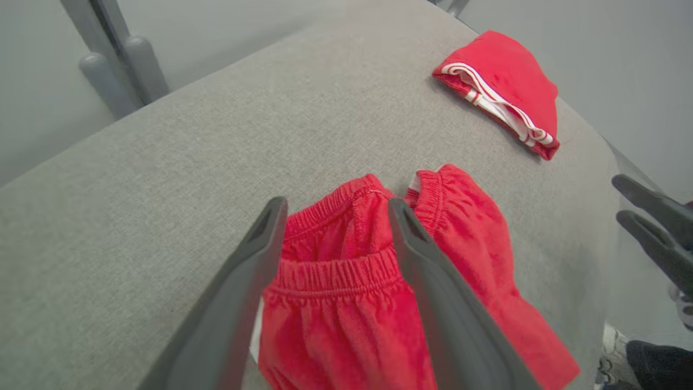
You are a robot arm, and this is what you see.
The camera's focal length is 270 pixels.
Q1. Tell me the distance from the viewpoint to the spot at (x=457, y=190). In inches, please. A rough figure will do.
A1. approx. 8 inches

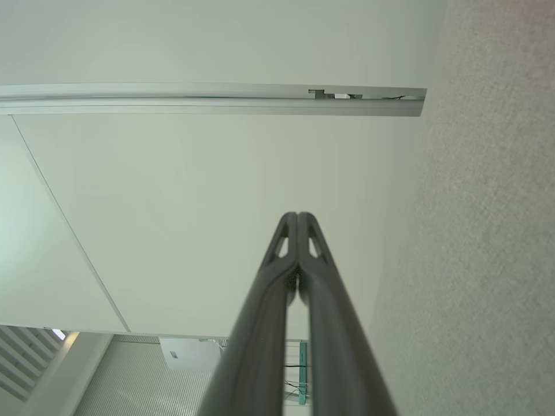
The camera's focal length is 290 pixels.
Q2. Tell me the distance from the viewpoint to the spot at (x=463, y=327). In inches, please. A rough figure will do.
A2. approx. 9 inches

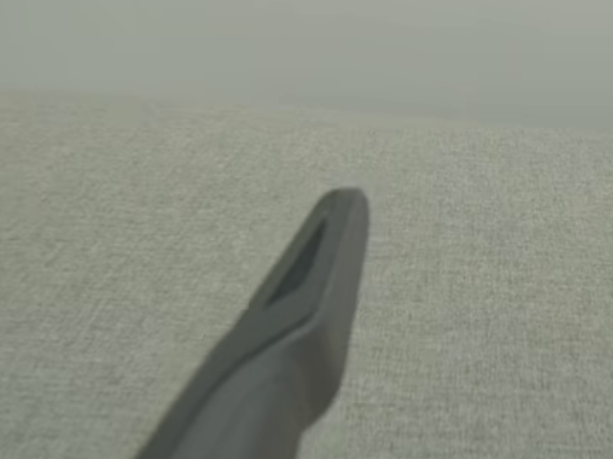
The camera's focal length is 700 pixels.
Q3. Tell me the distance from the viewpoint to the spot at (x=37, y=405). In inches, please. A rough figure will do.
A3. approx. 9 inches

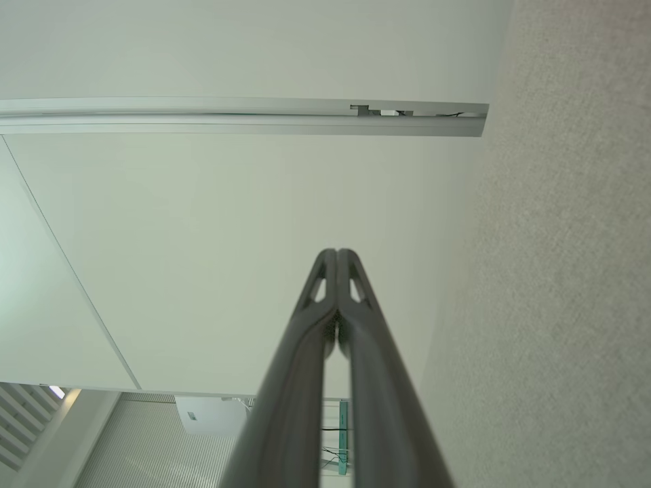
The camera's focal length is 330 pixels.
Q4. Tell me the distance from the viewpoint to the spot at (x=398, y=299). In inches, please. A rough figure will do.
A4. approx. 37 inches

